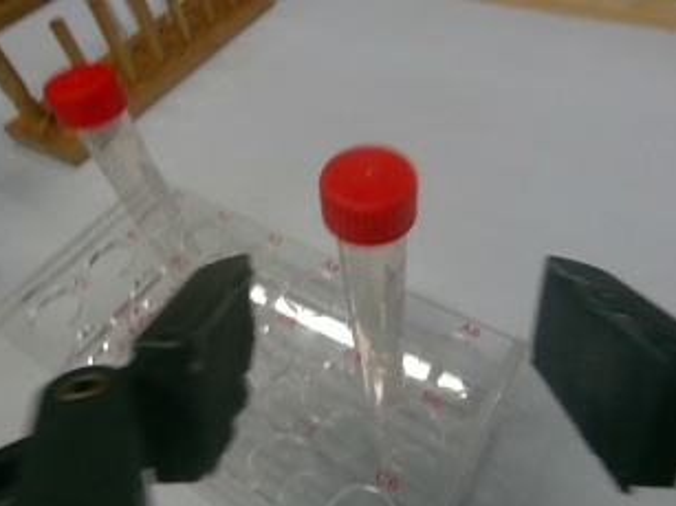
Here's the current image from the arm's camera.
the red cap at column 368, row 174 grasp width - 19 millimeters
